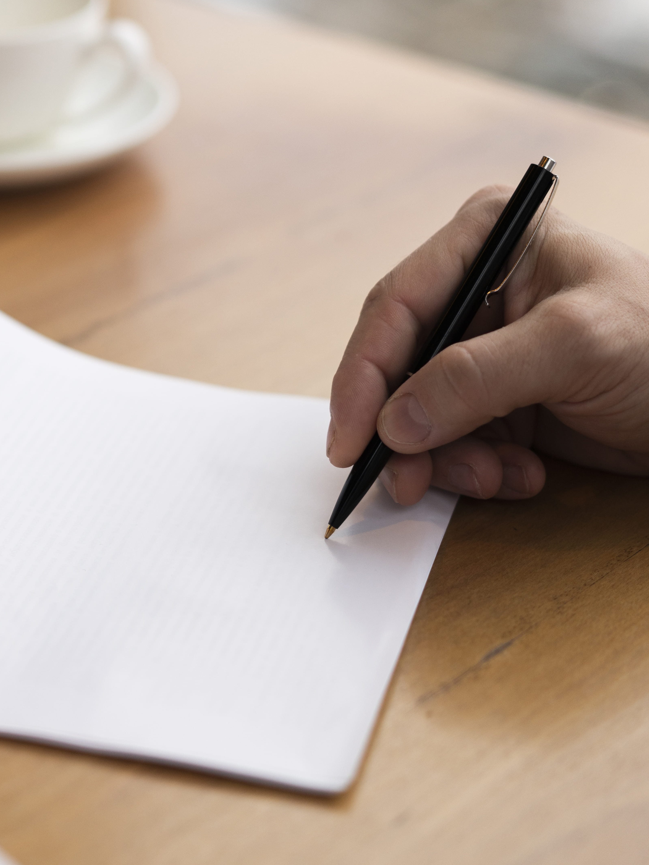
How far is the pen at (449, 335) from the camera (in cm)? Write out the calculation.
Edges: (554, 162), (324, 533)
Real size across the line of sight ≈ 13.1 cm
Size in the image = √((554 - 324)² + (533 - 162)²) = 437 px
Focal length ≈ 2450 px
Depth = focal length · real size / size in the image = 2450 · 13.1 / 437 = 73.4 cm
